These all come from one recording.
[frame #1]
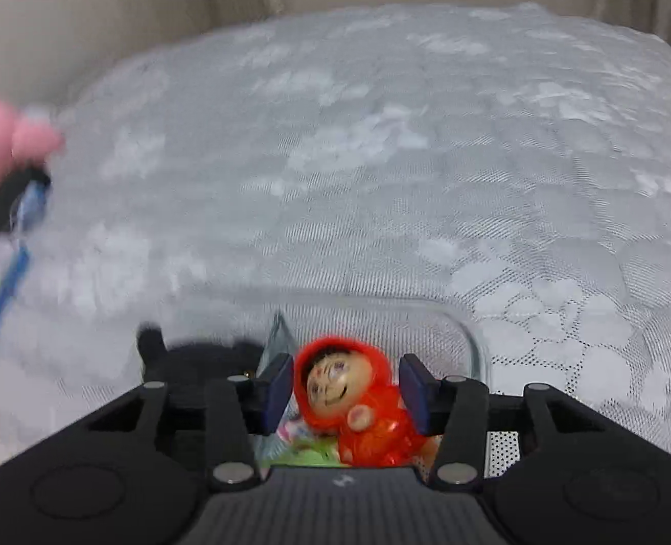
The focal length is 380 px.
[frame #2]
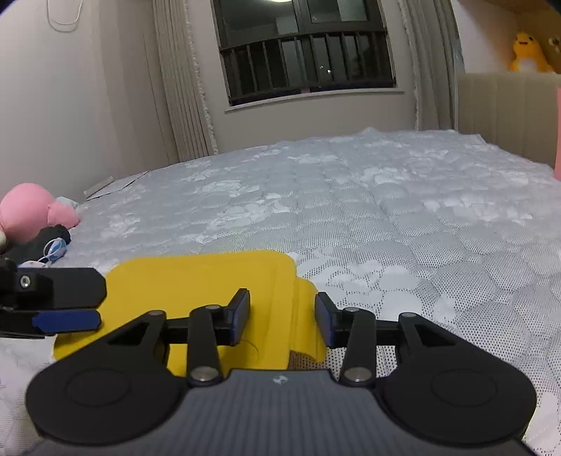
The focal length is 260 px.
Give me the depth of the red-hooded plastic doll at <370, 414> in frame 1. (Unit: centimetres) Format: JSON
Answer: {"answer_cm": 15.1}
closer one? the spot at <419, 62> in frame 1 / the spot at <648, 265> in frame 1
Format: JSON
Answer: {"answer": "spot at <648, 265> in frame 1"}
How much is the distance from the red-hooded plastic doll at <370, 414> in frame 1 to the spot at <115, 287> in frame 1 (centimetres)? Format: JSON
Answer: {"answer_cm": 26.9}
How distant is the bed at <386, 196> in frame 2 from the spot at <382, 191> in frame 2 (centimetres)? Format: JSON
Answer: {"answer_cm": 2.3}
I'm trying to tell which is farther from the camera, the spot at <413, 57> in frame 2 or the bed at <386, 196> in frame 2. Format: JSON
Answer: {"answer": "spot at <413, 57> in frame 2"}
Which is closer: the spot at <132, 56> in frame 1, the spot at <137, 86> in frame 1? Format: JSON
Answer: {"answer": "spot at <137, 86> in frame 1"}
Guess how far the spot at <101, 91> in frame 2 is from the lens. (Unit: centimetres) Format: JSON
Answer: {"answer_cm": 110.1}
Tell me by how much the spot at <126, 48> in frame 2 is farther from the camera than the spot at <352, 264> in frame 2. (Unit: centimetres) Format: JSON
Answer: {"answer_cm": 95.0}
